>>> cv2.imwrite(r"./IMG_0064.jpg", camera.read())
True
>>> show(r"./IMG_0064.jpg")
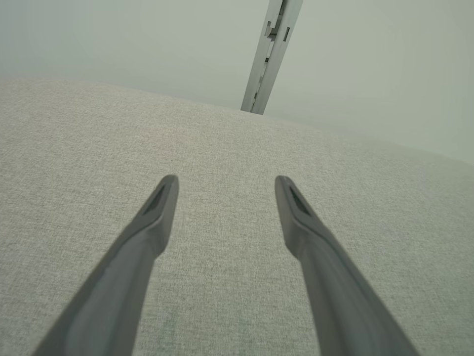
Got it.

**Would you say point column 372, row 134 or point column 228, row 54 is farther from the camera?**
point column 372, row 134

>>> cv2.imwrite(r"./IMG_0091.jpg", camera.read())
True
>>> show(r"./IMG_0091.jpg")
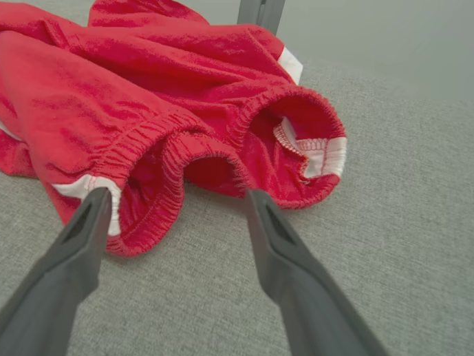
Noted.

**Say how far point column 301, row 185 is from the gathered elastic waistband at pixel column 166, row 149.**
about 0.083m

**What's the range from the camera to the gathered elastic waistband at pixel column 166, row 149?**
about 0.153m

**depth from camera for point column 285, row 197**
about 0.193m

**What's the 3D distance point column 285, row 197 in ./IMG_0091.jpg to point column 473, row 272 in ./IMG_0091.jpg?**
about 0.098m

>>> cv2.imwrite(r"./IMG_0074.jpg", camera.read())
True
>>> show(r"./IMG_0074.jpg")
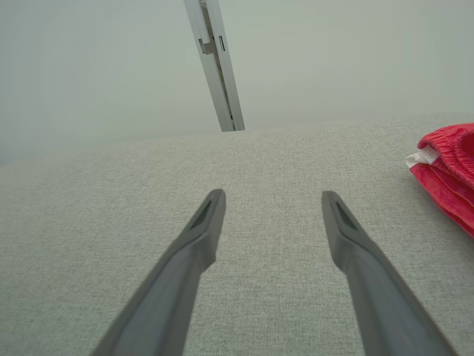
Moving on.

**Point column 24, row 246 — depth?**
about 0.295m

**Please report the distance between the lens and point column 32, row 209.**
about 0.357m

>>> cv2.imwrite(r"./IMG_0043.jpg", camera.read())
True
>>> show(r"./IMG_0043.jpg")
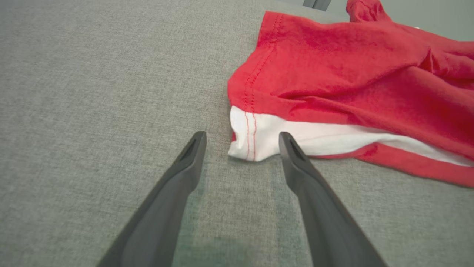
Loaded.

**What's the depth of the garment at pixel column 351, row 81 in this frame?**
about 0.139m

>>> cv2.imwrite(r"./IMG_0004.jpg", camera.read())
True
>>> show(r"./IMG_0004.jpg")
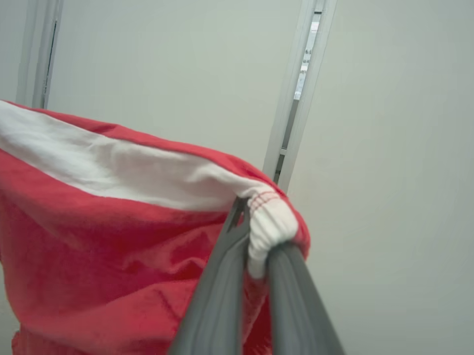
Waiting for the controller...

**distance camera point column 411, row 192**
about 0.567m

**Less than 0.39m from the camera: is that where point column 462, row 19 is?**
no

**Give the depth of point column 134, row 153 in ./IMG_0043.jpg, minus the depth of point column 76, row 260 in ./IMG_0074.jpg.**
-0.145m

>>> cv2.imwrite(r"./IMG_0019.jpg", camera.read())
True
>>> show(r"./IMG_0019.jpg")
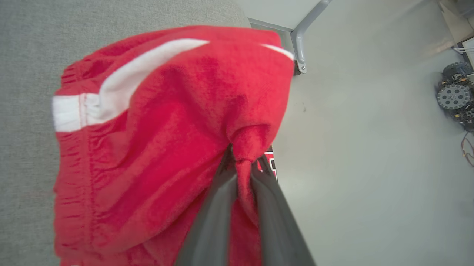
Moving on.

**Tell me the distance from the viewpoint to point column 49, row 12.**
about 0.172m

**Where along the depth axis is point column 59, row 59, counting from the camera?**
about 0.167m

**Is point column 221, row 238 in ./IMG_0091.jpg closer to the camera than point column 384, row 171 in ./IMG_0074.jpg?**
yes

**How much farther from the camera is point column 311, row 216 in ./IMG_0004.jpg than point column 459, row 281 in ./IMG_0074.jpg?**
0.500m

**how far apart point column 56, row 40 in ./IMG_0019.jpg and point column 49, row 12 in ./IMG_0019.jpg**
about 0.034m

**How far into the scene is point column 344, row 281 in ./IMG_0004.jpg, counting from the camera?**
about 0.632m

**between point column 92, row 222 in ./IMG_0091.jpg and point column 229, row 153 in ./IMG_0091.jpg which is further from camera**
point column 229, row 153 in ./IMG_0091.jpg

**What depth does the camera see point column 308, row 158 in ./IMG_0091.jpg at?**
about 0.206m

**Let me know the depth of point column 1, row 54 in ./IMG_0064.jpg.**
about 0.563m

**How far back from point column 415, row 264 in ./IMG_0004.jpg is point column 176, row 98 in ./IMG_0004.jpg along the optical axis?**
about 0.134m

